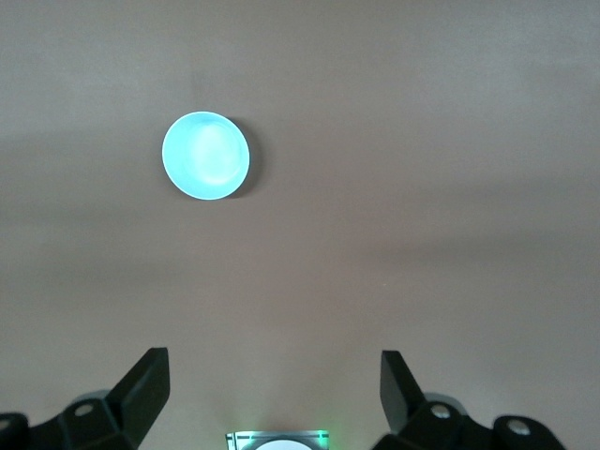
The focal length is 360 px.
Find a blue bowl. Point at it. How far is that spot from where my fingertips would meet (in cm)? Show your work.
Where the fingertips would meet: at (278, 358), depth ≈ 16.4 cm
Blue bowl: at (204, 147), depth ≈ 53.2 cm
Forward = object depth - fingertip depth = 53.2 - 16.4 = 36.8 cm
Right of the fingertips ≈ -13.2 cm
Down from the fingertips ≈ -17.5 cm
Total distance = √(forward² + right² + down²) = √(36.8² + (-13.2)² + (-17.5)²) = 42.8 cm
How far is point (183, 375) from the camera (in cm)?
65.4
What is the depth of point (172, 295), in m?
0.608
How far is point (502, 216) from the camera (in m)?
0.559
